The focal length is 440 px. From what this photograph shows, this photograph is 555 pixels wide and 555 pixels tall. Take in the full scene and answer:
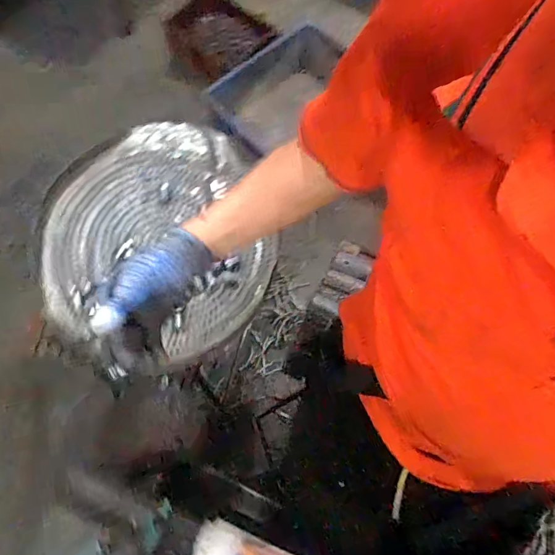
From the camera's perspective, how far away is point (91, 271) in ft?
2.20

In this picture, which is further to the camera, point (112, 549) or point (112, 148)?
point (112, 148)

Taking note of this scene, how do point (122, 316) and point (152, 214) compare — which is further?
point (152, 214)

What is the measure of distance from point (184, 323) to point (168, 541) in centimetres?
27.9

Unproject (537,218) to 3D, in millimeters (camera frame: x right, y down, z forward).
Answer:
(124, -28, 208)

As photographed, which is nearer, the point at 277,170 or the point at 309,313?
the point at 277,170

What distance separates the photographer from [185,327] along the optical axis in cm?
65.4

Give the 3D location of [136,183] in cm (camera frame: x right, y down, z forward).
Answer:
(-23.5, -15.8, 73.2)

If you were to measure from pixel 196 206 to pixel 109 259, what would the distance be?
0.532 ft

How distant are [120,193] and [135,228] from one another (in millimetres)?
69

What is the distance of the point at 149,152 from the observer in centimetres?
73.6

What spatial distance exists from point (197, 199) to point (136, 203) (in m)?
0.10

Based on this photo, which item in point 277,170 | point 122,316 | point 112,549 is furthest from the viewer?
point 112,549

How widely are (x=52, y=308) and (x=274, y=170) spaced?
42.7cm

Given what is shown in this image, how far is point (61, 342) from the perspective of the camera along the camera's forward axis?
2.183 ft

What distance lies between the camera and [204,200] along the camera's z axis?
728mm

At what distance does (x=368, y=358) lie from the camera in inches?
20.23

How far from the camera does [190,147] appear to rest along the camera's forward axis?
0.74 metres

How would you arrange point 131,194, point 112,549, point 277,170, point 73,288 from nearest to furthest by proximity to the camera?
point 277,170 → point 112,549 → point 73,288 → point 131,194

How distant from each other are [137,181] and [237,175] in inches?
6.60

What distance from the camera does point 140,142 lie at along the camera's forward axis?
734 millimetres

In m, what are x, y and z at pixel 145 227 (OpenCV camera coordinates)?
(-0.215, -0.082, 0.713)

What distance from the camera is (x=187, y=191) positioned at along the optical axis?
0.73m
